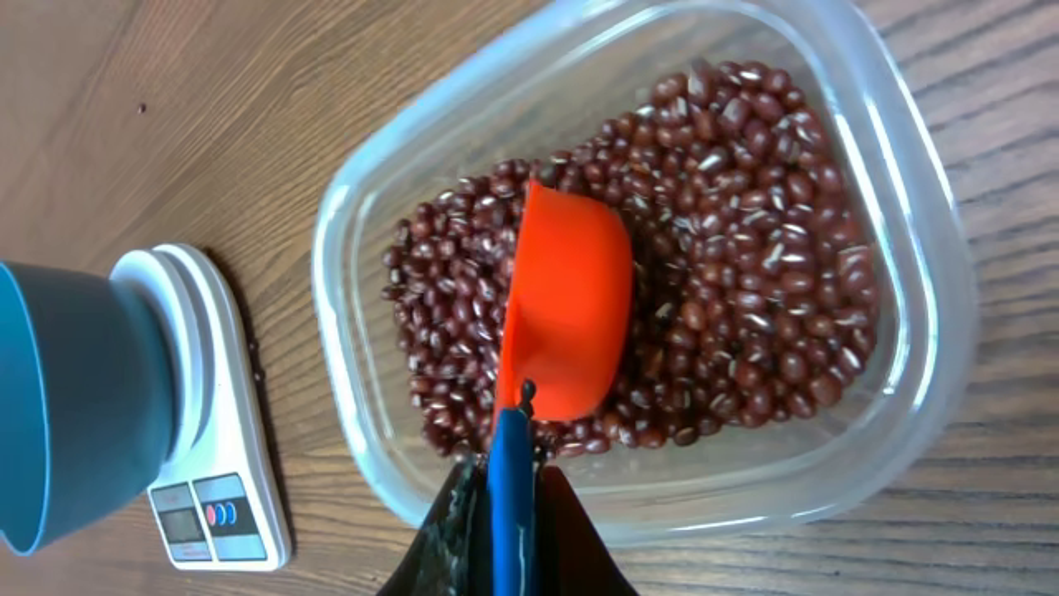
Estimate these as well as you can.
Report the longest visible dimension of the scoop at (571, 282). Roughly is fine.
It's 6 cm long.
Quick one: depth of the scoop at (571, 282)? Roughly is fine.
I'd estimate 13 cm.
